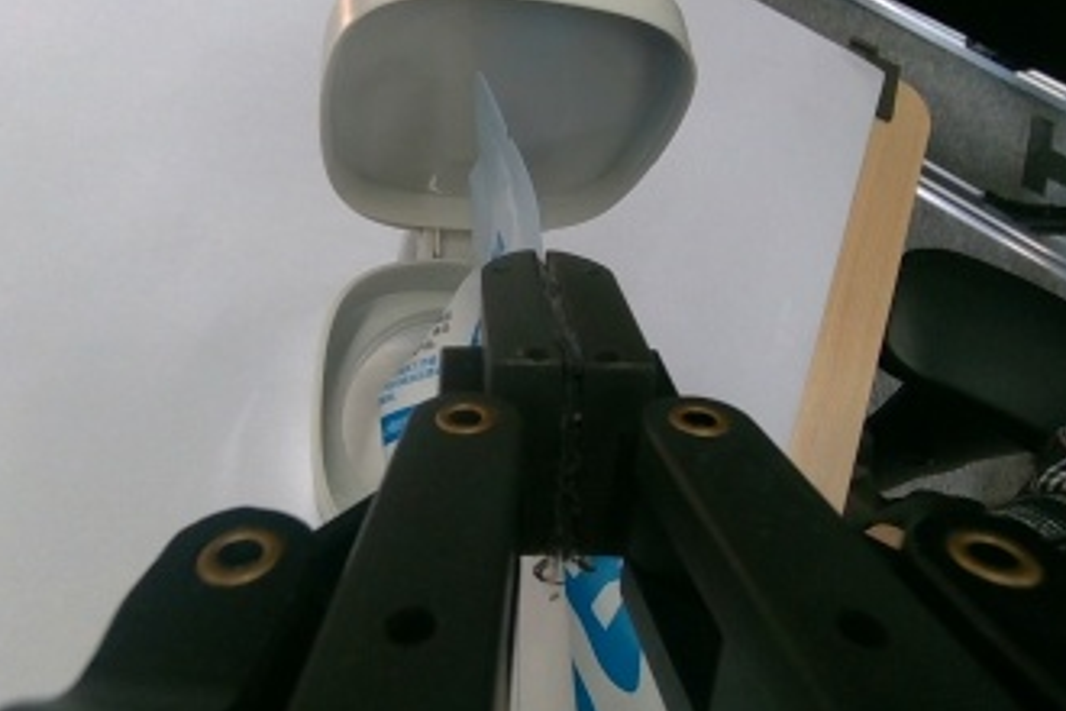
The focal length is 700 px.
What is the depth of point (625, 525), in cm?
8.8
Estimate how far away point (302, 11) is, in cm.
32.4
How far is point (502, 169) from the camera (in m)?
0.148
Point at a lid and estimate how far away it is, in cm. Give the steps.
Pixel: (547, 21)
Endpoints: (324, 87), (692, 87)
Span in pixels = 692 - 324 = 368 px
Actual span ≈ 7.3 cm
Depth = focal length × actual span / span in pixels = 700 × 7.3 / 368 = 13.9 cm
